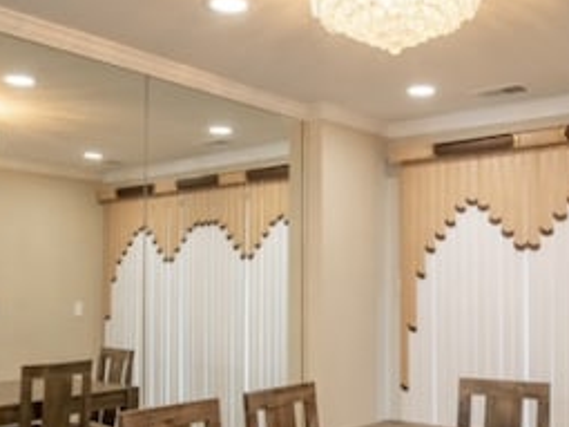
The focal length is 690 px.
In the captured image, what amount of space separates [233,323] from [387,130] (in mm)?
1741

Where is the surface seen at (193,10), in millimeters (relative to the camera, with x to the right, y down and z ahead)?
(-355, -799, 2949)

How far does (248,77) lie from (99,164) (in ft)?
2.98

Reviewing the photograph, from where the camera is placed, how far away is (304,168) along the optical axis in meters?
4.42

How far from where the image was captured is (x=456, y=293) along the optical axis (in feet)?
14.6

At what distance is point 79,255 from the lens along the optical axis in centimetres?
352

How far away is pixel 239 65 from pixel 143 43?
1.66ft

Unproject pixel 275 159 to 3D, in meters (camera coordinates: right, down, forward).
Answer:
(-0.04, -0.32, 4.39)

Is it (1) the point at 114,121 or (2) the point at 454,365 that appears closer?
(1) the point at 114,121

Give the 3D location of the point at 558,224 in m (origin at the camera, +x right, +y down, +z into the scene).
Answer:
(1.66, 0.07, 4.08)

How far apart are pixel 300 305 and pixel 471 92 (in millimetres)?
1621

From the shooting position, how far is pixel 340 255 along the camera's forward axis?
4.43 metres

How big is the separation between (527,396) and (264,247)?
6.09 feet

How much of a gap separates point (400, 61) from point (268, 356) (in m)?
1.91

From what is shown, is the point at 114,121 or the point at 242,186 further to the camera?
the point at 242,186

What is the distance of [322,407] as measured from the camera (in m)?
4.20

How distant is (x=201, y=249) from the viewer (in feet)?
13.5

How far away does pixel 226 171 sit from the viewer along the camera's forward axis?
13.9 ft

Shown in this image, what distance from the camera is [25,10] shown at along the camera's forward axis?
303 cm

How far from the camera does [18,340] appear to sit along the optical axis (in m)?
3.15

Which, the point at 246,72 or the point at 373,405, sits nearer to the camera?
the point at 246,72
